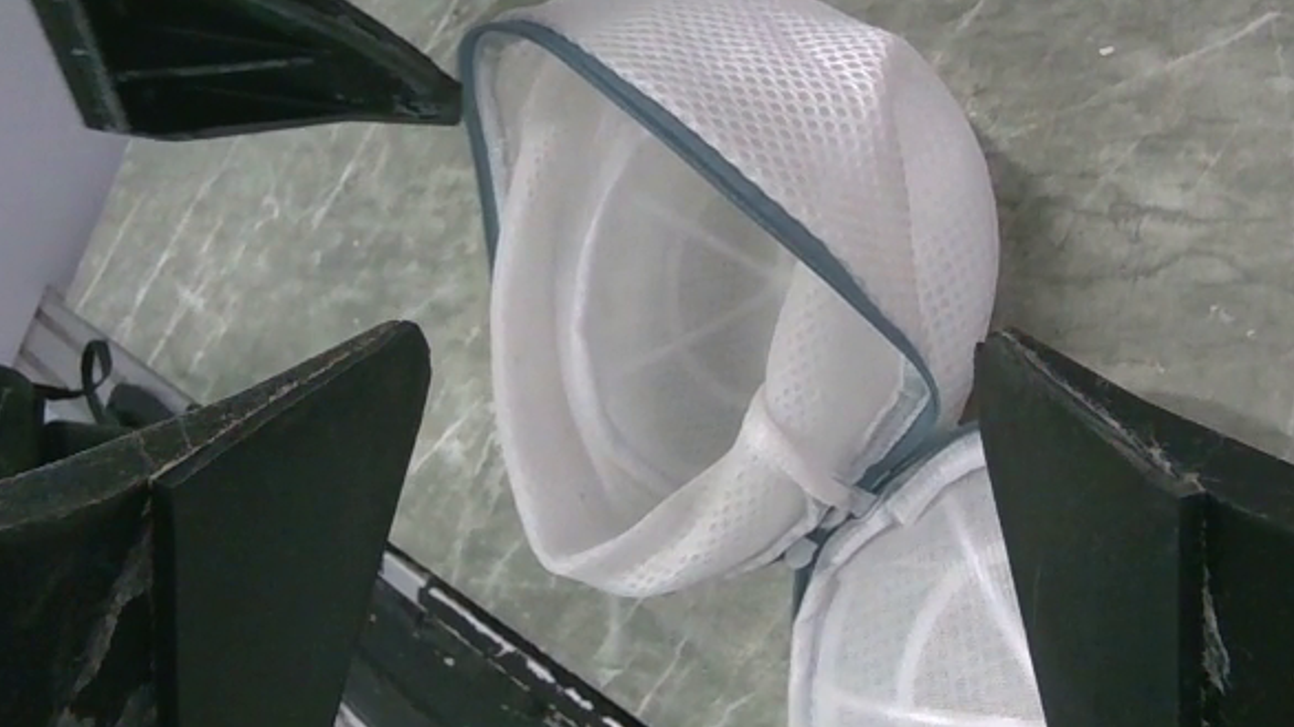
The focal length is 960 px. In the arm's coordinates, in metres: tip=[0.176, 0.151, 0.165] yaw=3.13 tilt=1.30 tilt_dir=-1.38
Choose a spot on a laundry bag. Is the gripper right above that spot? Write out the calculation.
Laundry bag: at (736, 188)
Where the gripper would land: (1052, 453)
Gap right in the picture ≈ -0.034 m
Gap up in the picture ≈ 0.053 m
Picture right, in the arm's axes = (cos(yaw), sin(yaw)) = (cos(3.13), sin(3.13)) = (-1.000, 0.012)
Picture up, in the arm's axes = (-sin(yaw), cos(yaw)) = (-0.012, -1.000)
Move = gap right · picture right + gap up · picture up = -0.034 · (-1.000, 0.012) + 0.053 · (-0.012, -1.000) = (0.033, -0.053) m
New position = tip + move = (0.176, 0.151) + (0.033, -0.053) = (0.209, 0.098) m
Length of the move = √(0.033² + (-0.053)²) = 0.062 m
Lined up (within 0.02 m)? 0.062 ≥ 0.02, so no
